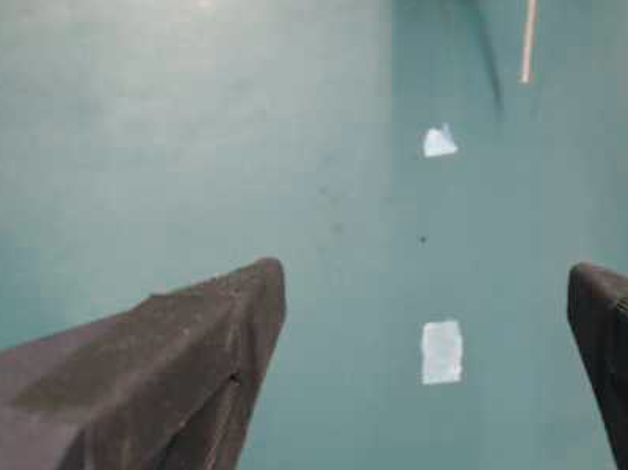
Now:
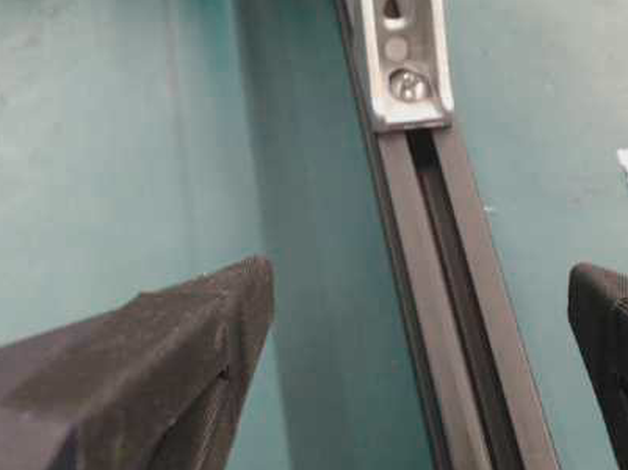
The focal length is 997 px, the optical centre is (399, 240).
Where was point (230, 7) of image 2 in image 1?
out of view
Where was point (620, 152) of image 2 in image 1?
out of view
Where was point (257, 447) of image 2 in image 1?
out of view
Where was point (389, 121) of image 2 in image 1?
out of view
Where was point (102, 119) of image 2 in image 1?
[546, 69]
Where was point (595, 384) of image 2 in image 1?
on the gripper
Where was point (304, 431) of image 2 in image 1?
out of view
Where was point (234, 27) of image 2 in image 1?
out of view
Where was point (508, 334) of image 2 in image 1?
out of view
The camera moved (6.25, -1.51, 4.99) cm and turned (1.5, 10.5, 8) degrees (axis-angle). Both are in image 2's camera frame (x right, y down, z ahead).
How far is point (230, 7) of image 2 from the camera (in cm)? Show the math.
Match in image 1: out of view, so can't triangulate
Depth by eye ≈ 30.6 cm
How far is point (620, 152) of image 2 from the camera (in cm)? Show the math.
Match in image 1: out of view, so can't triangulate
Depth by eye ≈ 27.9 cm
